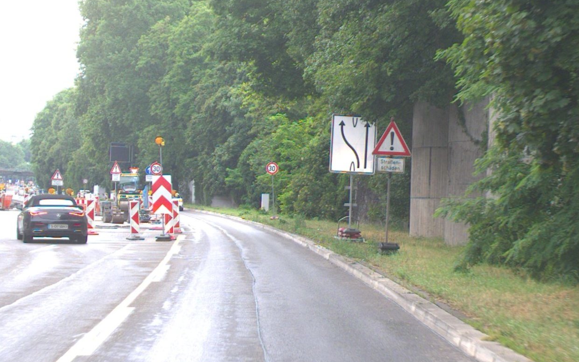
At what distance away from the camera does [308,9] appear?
56.8 m

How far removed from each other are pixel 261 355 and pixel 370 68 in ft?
93.6

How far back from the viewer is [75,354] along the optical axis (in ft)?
47.2

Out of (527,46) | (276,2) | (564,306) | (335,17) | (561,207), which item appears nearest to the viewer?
(527,46)

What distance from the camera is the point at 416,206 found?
53.3 metres

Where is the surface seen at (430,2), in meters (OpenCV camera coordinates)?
(4.09, -5.16, 46.59)

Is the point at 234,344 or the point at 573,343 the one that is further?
the point at 234,344

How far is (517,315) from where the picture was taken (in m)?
16.8

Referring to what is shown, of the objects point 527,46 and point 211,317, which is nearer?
point 527,46

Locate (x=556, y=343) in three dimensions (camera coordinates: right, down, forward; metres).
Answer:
(2.26, 1.36, 13.50)

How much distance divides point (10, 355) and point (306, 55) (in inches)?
1799

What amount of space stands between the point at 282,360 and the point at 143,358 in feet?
4.03

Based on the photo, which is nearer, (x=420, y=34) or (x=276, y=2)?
(x=420, y=34)

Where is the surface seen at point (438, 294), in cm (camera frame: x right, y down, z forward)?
(194, 147, 2078)

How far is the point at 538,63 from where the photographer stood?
1732 centimetres

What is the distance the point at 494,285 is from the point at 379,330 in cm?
555

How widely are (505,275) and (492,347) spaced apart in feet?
33.3

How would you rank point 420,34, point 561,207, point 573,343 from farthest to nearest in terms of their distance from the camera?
point 420,34, point 561,207, point 573,343

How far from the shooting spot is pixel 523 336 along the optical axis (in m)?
14.9

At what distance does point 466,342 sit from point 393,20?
25944mm

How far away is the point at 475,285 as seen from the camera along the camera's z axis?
2254 centimetres

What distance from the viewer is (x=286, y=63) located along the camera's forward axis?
68733mm

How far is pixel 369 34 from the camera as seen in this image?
46819 mm
